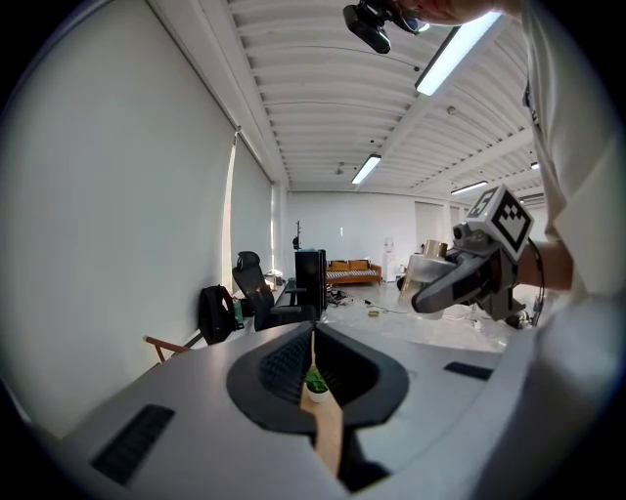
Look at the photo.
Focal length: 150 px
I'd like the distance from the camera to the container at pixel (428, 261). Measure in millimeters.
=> 147 mm
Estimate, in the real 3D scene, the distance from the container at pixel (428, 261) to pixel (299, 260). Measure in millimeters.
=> 2064 mm
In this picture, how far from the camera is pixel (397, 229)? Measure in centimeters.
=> 428.6 cm
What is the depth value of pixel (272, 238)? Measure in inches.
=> 128.9 in
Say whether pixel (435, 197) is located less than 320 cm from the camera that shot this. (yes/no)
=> no
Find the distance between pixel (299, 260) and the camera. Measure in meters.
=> 2.180 m
